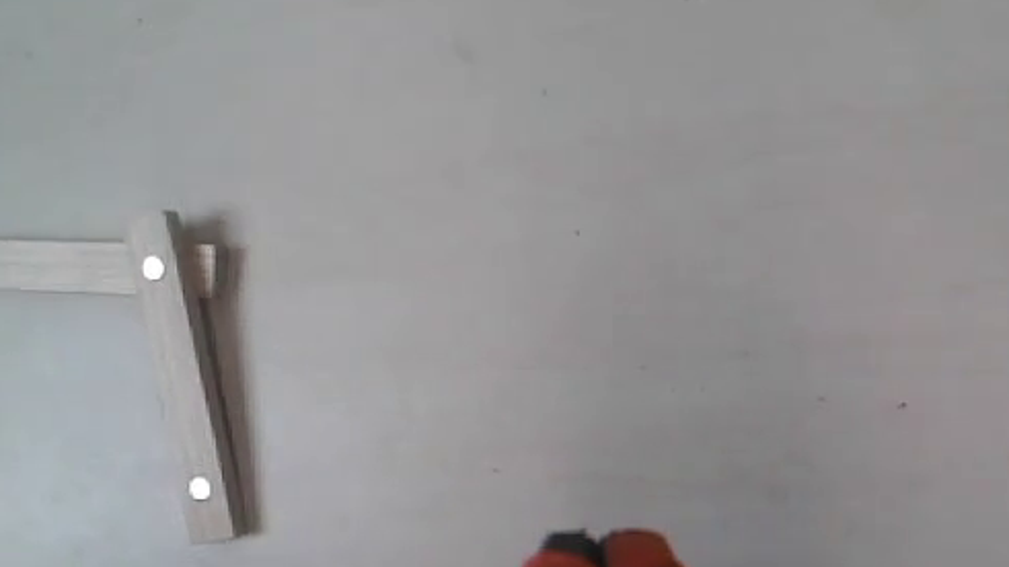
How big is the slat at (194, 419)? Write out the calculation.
Actual span ≈ 10.8 cm
Endpoints: (150, 217), (220, 538)
Span in pixels = sqrt((220 - 150)^2 + (538 - 217)^2) = 329 px
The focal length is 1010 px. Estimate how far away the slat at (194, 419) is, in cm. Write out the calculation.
Distance = focal length * actual span / span in pixels = 1010 * 10.8 / 329 = 33.2 cm
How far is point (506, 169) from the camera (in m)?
0.317
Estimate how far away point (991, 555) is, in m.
0.272
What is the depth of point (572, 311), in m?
0.309
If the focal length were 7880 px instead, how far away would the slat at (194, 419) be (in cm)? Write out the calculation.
Distance = focal length * actual span / span in pixels = 7880 * 10.8 / 329 = 258.7 cm
